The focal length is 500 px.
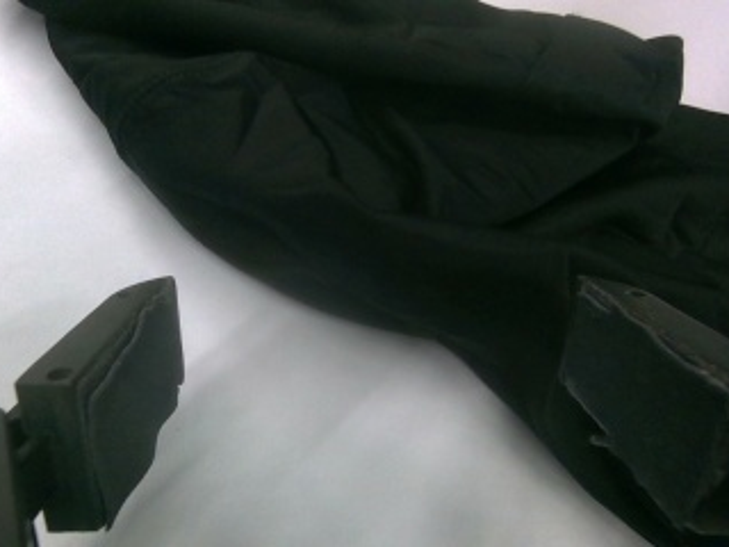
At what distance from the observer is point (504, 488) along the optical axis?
133 millimetres

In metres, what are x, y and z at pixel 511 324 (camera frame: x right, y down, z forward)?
(0.037, 0.013, 0.129)

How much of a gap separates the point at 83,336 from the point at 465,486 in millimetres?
102

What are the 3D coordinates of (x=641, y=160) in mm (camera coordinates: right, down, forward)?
(106, -43, 199)

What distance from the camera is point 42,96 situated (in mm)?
144

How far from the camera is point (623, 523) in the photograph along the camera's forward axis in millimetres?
126

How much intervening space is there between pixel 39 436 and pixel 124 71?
0.350 feet

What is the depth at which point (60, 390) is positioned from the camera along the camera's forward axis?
58mm

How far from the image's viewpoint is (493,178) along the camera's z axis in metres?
0.168

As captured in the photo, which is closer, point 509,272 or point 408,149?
point 509,272

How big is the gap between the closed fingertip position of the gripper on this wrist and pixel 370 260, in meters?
0.013

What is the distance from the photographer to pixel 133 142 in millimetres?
123

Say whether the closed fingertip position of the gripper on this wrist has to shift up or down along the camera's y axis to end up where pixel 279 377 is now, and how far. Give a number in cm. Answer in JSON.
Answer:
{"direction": "down", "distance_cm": 2.5}

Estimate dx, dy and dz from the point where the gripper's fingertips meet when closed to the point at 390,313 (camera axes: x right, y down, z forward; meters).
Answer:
(0.007, 0.008, 0.019)

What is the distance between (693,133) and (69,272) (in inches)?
9.28

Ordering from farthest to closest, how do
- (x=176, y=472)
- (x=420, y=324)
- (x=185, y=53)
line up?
(x=185, y=53) → (x=420, y=324) → (x=176, y=472)

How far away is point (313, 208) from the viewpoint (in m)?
0.118

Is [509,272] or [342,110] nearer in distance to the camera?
[509,272]

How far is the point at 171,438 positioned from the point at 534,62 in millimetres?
157

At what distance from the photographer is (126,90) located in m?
0.124

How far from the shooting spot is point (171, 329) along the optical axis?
0.289ft

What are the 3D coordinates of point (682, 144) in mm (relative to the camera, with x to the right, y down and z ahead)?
(127, -52, 209)

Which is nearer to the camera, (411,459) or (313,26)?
(411,459)

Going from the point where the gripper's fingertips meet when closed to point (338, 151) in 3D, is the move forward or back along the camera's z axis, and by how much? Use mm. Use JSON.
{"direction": "forward", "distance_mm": 40}

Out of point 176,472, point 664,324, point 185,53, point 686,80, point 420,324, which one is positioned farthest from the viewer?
point 686,80

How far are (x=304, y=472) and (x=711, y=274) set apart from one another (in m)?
0.156

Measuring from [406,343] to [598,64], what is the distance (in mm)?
116
